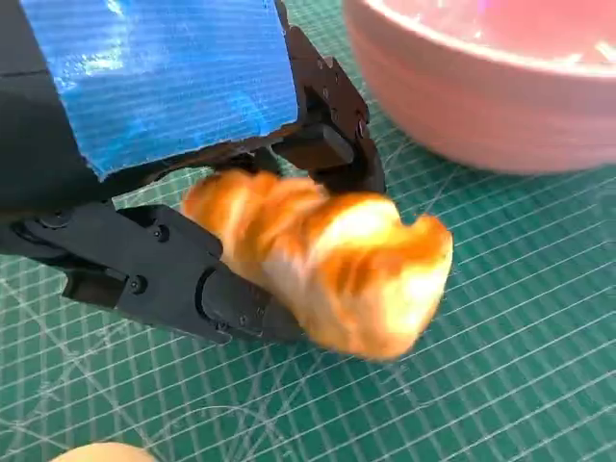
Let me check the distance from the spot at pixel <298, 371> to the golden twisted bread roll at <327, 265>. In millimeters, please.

57 mm

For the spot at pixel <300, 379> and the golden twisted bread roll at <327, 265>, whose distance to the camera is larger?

the spot at pixel <300, 379>

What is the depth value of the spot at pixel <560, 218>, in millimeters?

180 mm

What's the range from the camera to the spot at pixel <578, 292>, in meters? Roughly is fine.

0.16 m

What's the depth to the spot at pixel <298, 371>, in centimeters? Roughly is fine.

15 cm

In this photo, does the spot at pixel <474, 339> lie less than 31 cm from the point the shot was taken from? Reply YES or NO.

YES

